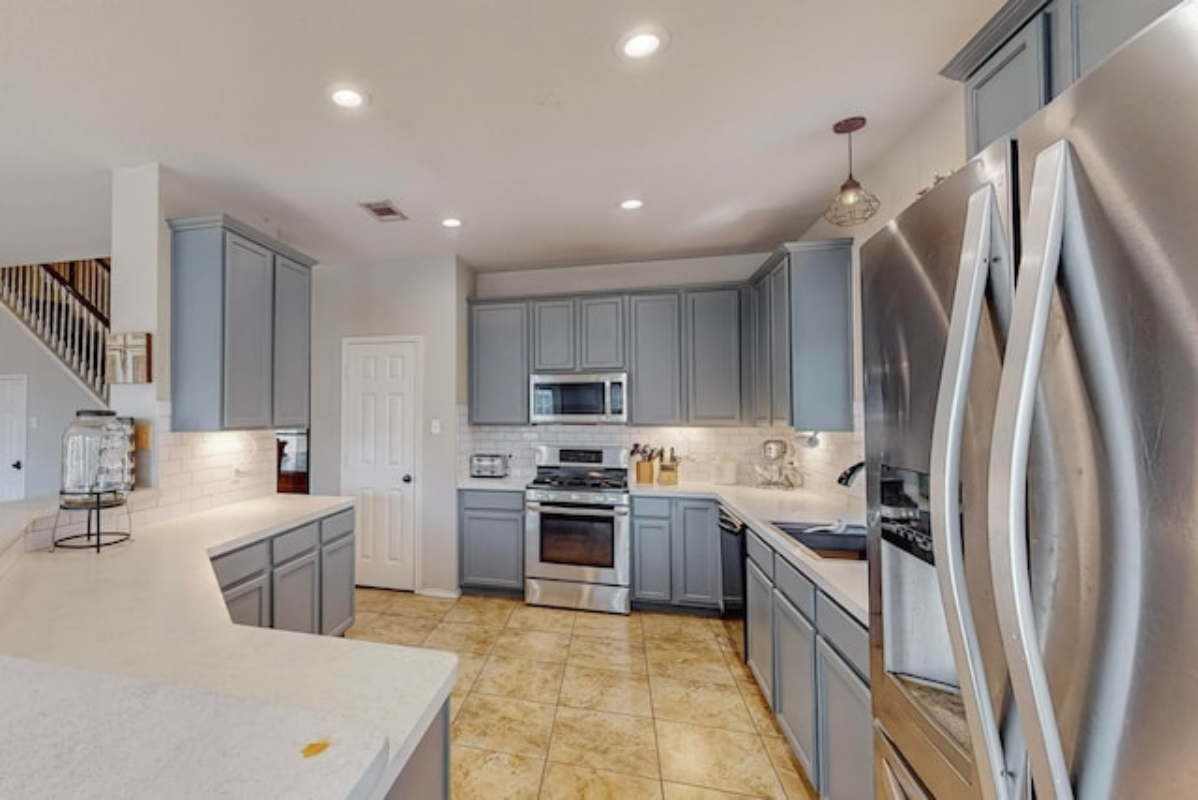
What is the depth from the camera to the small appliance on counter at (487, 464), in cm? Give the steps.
Edges: (469, 465), (509, 466)
Real size across the line of sight ≈ 34.3 cm
Apparent size = √((509 - 469)² + (466 - 465)²) = 40 px
Focal length ≈ 480 px
Distance = focal length × real size / apparent size = 480 × 34.3 / 40 = 411.6 cm
